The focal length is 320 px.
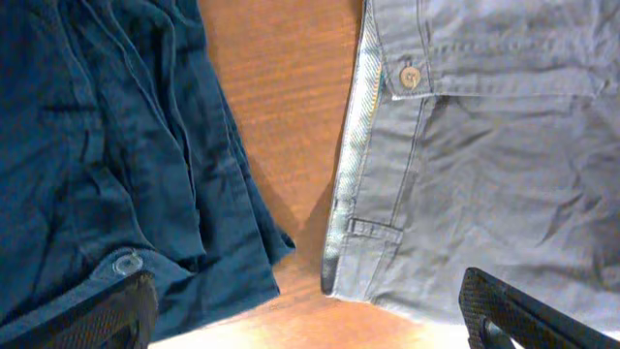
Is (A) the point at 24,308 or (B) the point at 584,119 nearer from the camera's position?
(A) the point at 24,308

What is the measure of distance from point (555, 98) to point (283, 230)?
255mm

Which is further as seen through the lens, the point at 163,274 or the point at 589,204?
the point at 589,204

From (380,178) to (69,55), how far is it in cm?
23.1

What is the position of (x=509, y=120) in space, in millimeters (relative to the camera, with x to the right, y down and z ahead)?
(168, -46, 265)

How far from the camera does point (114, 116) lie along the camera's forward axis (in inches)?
8.20

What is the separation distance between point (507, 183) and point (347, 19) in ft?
0.640

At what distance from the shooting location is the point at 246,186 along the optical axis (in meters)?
0.247

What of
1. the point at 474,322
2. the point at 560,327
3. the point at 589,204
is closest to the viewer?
the point at 560,327

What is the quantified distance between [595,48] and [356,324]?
310mm

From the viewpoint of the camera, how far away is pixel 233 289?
247 mm

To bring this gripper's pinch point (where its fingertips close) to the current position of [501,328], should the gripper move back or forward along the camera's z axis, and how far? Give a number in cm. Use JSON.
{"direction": "back", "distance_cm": 1.9}

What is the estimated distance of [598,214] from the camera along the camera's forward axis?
283mm

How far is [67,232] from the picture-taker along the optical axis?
20.5 centimetres

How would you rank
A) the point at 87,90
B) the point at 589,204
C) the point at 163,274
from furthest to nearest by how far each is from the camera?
the point at 589,204 > the point at 163,274 > the point at 87,90

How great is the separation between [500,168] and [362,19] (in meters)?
0.171

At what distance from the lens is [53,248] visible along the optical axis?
0.205 metres

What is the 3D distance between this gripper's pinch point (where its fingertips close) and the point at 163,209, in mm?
158

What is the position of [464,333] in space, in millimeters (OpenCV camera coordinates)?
(148, 153, 300)

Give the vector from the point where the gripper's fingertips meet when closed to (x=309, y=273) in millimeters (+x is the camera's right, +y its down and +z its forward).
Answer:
(0, 53, 183)

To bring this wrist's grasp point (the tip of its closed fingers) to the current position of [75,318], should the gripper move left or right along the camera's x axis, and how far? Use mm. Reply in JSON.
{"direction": "left", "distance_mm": 49}

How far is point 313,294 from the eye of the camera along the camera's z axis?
282 millimetres

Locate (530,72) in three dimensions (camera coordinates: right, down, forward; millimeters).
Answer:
(180, -84, 255)

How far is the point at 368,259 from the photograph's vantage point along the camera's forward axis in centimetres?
27.6

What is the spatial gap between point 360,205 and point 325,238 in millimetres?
43

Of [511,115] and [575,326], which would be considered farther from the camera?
[511,115]

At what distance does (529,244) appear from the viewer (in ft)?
0.932
